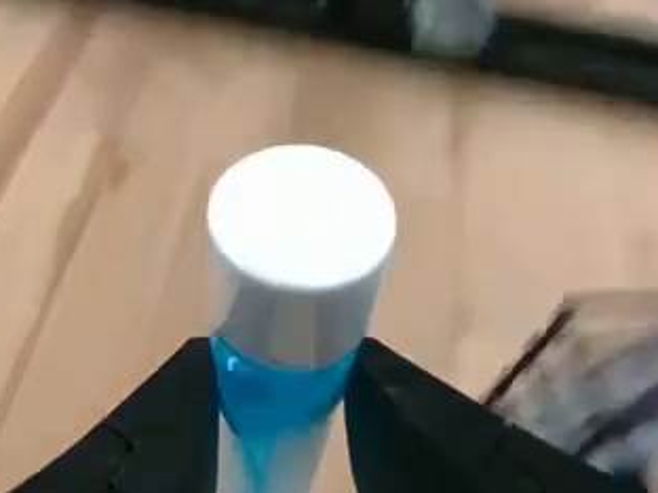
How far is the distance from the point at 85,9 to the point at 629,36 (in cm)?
37.4

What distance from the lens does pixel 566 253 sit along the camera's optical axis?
38.7cm

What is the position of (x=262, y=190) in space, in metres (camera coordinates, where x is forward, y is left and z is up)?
(0.080, 0.008, 0.007)

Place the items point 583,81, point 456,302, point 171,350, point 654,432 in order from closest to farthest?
1. point 654,432
2. point 171,350
3. point 456,302
4. point 583,81

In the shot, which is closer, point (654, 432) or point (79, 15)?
point (654, 432)

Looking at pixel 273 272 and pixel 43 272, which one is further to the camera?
pixel 43 272

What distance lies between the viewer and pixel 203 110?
0.399m

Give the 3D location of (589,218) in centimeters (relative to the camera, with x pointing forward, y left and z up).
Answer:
(40.9, -14.2, 1.6)

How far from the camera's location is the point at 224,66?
42.9 cm

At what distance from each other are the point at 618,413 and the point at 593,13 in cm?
40.0

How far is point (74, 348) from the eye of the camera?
28.2 centimetres

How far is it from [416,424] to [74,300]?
0.834 ft

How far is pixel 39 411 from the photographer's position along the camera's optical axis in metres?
0.260

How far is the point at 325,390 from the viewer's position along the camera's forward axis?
0.295ft

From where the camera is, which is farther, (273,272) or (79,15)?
(79,15)

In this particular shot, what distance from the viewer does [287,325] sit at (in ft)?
0.252

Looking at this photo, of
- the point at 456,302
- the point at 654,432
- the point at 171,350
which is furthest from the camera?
the point at 456,302

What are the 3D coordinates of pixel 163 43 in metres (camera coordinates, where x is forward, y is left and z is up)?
(0.432, 0.109, 0.133)

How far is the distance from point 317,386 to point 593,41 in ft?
1.552

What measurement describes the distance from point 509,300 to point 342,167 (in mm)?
289

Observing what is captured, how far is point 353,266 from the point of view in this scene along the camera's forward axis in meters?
0.076

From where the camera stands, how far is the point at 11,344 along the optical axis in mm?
276

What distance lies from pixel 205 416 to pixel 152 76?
1.200 feet
